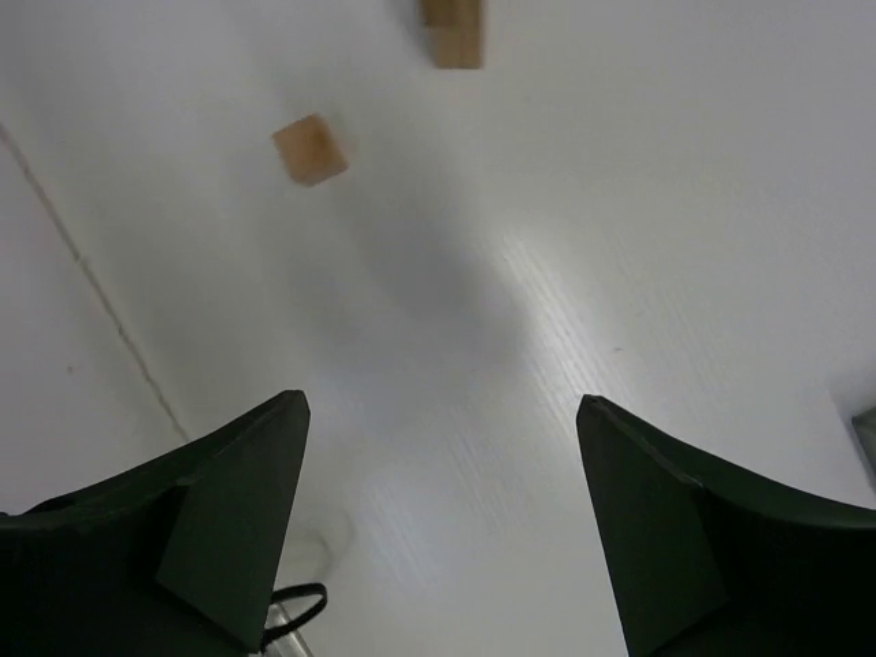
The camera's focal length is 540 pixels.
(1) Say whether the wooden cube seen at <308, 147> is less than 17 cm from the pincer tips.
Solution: No
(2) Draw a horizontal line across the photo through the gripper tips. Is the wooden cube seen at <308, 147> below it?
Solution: No
